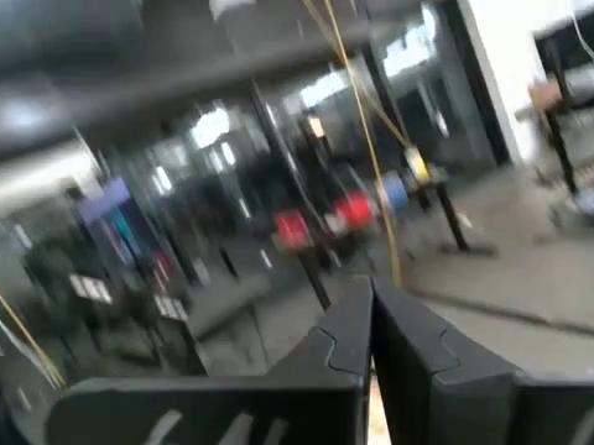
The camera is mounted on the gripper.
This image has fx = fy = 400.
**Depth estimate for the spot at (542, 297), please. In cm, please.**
approx. 217.2 cm

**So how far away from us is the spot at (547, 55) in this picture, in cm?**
approx. 261.0 cm

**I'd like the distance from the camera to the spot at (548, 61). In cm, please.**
approx. 261.4 cm

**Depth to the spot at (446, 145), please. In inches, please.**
approx. 157.1 in

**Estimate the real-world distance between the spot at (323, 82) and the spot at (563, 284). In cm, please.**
approx. 254.1 cm

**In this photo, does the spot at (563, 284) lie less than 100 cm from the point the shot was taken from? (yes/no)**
no

